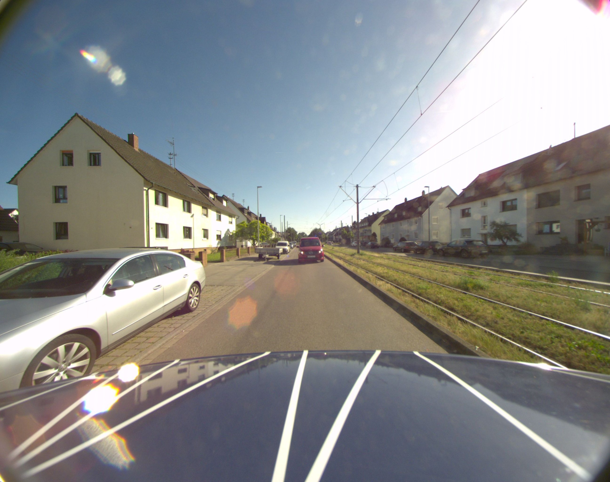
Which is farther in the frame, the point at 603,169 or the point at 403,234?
the point at 403,234

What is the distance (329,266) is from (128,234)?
1508 centimetres

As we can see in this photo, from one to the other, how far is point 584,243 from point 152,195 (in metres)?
34.2

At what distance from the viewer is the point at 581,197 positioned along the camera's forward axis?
58.8ft

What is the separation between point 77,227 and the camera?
1592 centimetres

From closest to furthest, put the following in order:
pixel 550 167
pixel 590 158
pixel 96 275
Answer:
pixel 96 275, pixel 590 158, pixel 550 167

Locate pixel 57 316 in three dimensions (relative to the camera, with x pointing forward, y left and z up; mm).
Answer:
(2299, 2665, -787)

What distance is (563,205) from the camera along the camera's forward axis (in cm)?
1878

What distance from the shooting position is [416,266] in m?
12.8

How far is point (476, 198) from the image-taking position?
2787 centimetres

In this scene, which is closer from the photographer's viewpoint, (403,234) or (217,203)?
(217,203)

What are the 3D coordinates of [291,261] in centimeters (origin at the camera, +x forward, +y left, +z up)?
(1818, 122, -155)

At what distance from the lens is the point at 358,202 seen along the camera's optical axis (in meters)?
21.8

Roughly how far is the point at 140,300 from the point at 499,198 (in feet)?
111

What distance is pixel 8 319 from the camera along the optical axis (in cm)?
221

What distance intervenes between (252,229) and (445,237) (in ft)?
118

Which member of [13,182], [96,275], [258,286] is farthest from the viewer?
[13,182]

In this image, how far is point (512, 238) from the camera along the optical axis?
775 inches

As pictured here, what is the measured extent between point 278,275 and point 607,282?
1283 cm

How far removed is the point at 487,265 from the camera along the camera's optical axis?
510 inches

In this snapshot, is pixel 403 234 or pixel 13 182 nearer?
pixel 13 182

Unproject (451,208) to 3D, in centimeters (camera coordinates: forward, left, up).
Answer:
(3298, -2242, 536)

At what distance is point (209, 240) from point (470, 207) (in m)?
35.5
